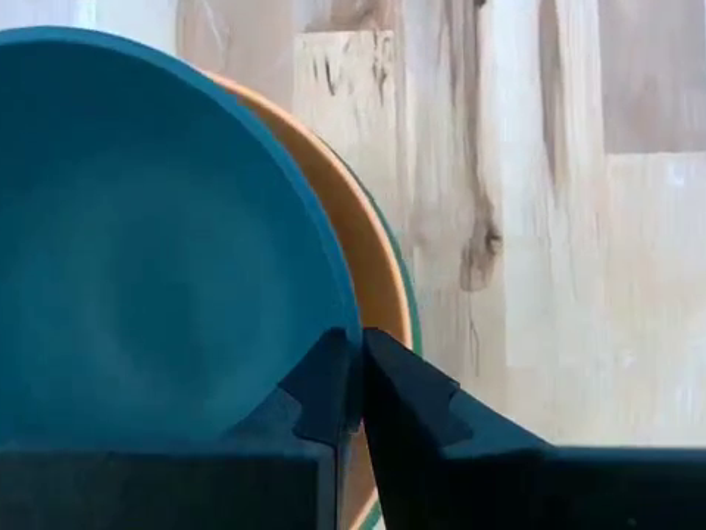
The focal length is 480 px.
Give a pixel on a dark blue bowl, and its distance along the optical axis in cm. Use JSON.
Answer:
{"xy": [88, 252], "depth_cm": 13.9}

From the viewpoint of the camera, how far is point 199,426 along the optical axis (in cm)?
14.1

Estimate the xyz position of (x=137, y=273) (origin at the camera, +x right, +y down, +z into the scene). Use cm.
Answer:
(-6.6, 0.2, 14.0)

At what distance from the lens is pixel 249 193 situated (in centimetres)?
12.5

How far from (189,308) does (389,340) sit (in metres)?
0.072

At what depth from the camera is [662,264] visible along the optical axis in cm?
20.7

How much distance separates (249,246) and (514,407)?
13.4cm

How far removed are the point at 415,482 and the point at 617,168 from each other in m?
0.187

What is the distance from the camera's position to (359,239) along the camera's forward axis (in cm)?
13.2

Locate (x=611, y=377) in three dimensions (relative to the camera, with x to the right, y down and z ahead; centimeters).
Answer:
(10.5, 4.6, 20.3)

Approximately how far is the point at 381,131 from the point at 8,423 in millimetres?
172

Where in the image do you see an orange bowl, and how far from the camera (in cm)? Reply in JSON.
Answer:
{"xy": [374, 252], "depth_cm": 13.2}

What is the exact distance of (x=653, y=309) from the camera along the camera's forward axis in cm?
20.6

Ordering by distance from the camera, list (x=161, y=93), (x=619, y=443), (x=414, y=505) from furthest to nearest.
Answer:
(x=619, y=443) > (x=161, y=93) > (x=414, y=505)

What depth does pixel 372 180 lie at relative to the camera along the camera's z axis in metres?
0.204

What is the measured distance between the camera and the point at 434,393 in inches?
2.89

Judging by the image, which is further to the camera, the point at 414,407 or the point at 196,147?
the point at 196,147

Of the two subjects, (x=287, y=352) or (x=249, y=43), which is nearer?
(x=287, y=352)

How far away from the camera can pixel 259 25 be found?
0.206 metres
